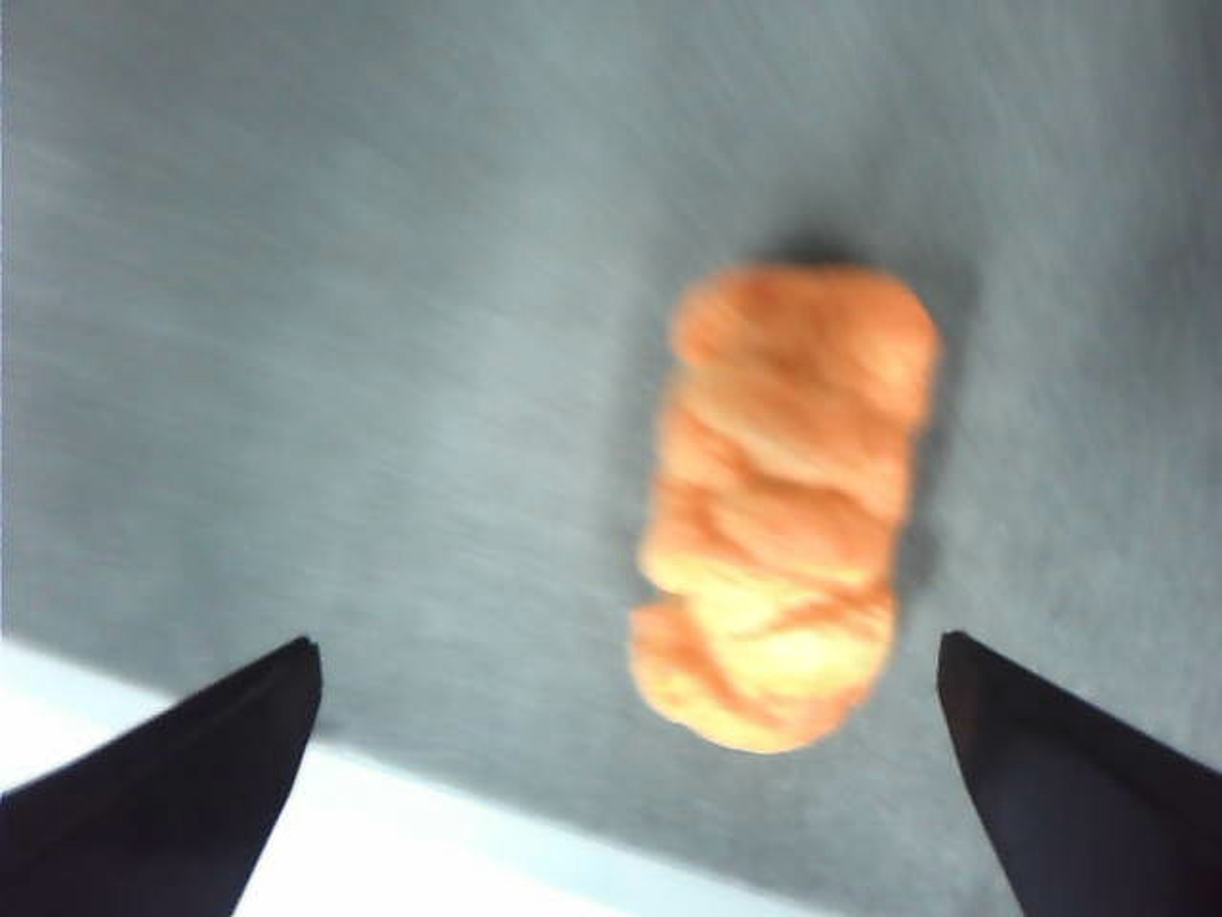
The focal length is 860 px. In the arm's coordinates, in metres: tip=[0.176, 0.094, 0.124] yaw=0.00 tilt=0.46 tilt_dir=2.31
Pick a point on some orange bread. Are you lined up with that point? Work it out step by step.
Orange bread: at (785, 507)
Going straight down, the gripper lands at: (727, 580)
Error right in the image ≈ 0.012 m
Error up in the image ≈ 0.016 m
Image right, in the arm's axes = (cos(yaw), sin(yaw)) = (cos(0.00), sin(0.00)) = (1.000, 0.000)
Image up, in the arm's axes = (-sin(yaw), cos(yaw)) = (0.000, 1.000)
Move = error right * image right + error up * image up = 0.012 * (1.000, 0.000) + 0.016 * (0.000, 1.000) = (0.012, 0.016) m
Goal = tip + move = (0.176, 0.094) + (0.012, 0.016) = (0.188, 0.110) m
Length of the move = sqrt(0.012^2 + 0.016^2) = 0.02000 m
Lined up (within 0.02 m)? 0.02000 >= 0.02, so no
